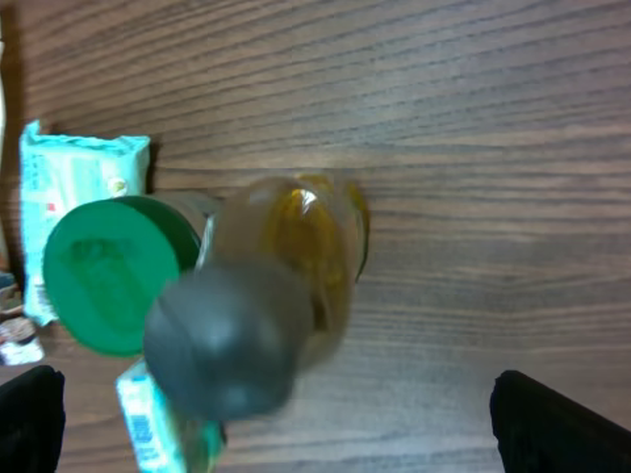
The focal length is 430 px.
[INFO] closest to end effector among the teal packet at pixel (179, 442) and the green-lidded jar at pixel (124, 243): The green-lidded jar
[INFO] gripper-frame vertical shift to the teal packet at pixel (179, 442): 4.7 inches down
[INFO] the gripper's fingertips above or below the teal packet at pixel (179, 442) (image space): Above
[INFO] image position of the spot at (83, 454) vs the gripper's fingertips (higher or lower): Lower
